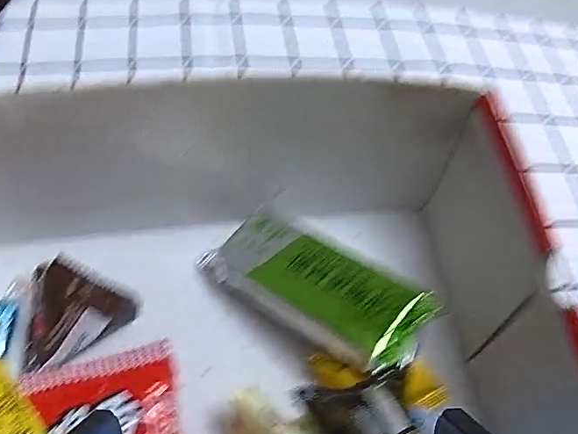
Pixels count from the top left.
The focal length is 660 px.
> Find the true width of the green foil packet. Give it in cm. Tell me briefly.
Just about 4.8 centimetres.
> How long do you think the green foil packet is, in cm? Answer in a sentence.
It's about 11.2 centimetres long.
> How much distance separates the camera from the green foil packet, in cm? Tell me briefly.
Depth: 31.4 centimetres.
